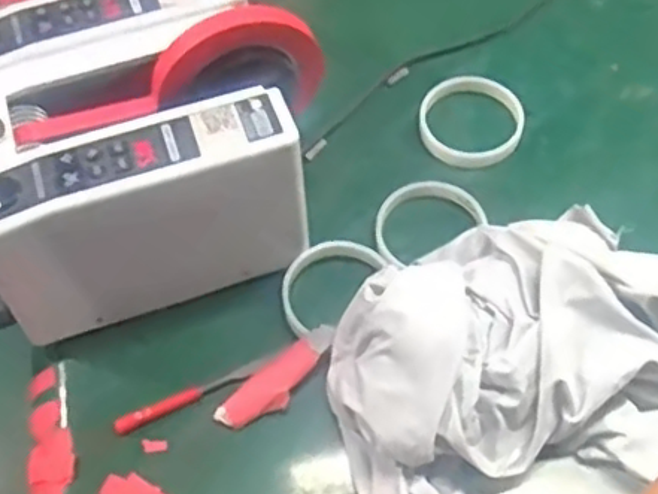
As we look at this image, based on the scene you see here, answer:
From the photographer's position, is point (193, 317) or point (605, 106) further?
point (605, 106)

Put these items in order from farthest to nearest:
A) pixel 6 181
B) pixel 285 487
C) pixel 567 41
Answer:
pixel 567 41 > pixel 285 487 > pixel 6 181

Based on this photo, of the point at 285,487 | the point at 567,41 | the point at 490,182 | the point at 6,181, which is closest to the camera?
the point at 6,181

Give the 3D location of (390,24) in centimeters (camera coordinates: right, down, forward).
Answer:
(5.7, -20.8, 78.3)

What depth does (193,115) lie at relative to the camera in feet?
1.75

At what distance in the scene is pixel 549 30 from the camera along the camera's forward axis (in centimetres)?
74.8

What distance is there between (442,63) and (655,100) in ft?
0.59

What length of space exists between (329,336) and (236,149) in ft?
0.49

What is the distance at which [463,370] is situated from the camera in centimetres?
51.8

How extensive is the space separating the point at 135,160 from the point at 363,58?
1.075ft

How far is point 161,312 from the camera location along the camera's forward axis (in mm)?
616

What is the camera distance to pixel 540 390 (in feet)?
1.72

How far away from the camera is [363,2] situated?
2.593 feet

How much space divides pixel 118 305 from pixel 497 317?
26.7 cm

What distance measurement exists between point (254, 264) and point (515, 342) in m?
0.20

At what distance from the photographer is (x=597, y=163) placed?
2.210 feet

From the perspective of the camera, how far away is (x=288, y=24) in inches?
21.68

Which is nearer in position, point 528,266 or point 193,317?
point 528,266

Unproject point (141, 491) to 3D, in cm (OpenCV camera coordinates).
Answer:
(-12.2, 15.8, 55.0)

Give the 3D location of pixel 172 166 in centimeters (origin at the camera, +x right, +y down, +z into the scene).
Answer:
(-9.6, -4.9, 51.3)

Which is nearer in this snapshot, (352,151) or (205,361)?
(205,361)

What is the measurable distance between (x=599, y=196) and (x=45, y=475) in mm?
453

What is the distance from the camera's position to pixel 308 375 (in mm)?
579
